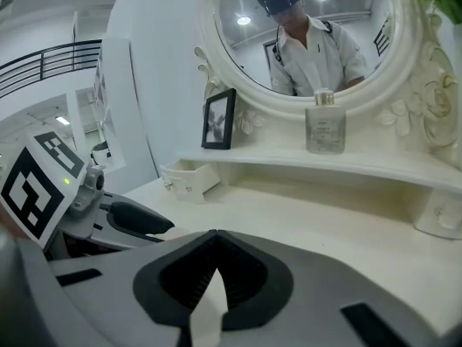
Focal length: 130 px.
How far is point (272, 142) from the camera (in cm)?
31.2
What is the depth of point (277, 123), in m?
0.286
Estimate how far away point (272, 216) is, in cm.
20.9
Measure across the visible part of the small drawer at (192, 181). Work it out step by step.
Actual size ≈ 13.7 cm
Edge pixels: (162, 178), (216, 184)
Size in the image = √((216 - 162)² + (184 - 178)²) = 54 px
